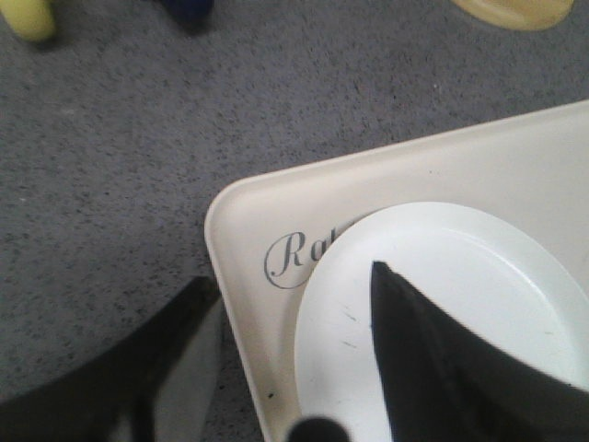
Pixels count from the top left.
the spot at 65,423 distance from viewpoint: 6 cm
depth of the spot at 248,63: 33 cm
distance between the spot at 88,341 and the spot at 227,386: 7 cm
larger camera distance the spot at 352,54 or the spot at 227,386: the spot at 352,54
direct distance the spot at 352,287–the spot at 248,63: 18 cm
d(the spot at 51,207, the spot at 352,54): 23 cm
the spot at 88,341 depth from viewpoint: 23 cm
